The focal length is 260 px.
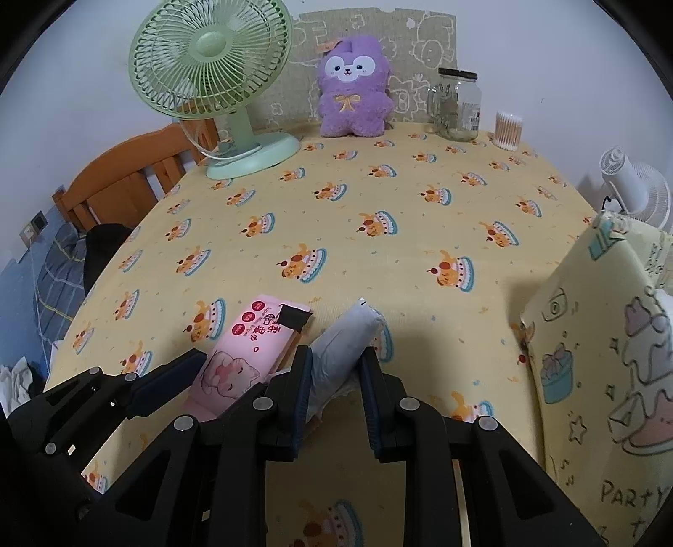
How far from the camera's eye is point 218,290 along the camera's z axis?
0.198 metres

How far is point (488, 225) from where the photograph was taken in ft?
0.702

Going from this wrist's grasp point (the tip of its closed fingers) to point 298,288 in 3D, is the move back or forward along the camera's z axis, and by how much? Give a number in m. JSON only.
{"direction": "forward", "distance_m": 0.060}

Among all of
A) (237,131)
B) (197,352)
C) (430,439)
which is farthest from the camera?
(237,131)

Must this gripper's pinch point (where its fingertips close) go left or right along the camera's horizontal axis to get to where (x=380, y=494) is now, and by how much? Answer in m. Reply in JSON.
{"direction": "right", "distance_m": 0.021}

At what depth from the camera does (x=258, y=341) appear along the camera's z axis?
0.142 meters

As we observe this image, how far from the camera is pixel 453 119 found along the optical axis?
0.353m

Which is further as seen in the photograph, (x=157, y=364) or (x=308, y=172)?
(x=308, y=172)

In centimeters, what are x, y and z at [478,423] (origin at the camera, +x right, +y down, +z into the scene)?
(4.7, 4.4, 6.7)

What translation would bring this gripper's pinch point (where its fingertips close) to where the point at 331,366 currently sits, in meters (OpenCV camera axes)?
(-0.002, -0.002, -0.017)

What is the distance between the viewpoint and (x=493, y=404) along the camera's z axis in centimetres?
11.6

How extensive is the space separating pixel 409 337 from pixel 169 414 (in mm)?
165

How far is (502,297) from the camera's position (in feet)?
0.527

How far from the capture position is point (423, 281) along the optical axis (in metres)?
0.180

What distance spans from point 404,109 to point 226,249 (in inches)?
19.04

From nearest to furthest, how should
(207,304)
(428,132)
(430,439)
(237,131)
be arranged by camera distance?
1. (430,439)
2. (207,304)
3. (237,131)
4. (428,132)

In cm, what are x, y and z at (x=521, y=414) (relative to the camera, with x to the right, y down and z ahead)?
(10.8, 7.2, 10.8)

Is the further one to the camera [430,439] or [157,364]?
[157,364]

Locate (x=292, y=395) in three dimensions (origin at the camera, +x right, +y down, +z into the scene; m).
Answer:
(-0.014, 0.036, 0.084)

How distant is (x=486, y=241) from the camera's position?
199mm

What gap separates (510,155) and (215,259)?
48.6 cm

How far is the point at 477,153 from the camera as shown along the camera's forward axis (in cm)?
33.6

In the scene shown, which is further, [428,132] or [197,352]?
[428,132]

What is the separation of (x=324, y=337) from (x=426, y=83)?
0.564 metres

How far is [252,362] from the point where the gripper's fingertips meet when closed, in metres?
0.046

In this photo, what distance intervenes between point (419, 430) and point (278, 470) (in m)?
0.087

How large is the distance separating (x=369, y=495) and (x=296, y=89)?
639 millimetres
